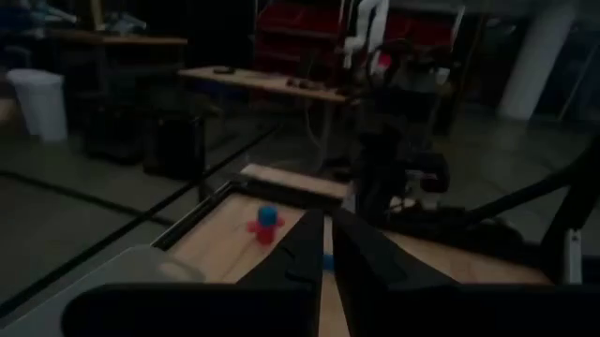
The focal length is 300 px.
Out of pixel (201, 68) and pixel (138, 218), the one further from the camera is pixel (201, 68).
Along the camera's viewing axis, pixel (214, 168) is 9.3ft out.
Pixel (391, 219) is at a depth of 2.4ft.
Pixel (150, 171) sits 8.7ft from the camera.
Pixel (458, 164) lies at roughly 11.7ft from the camera.
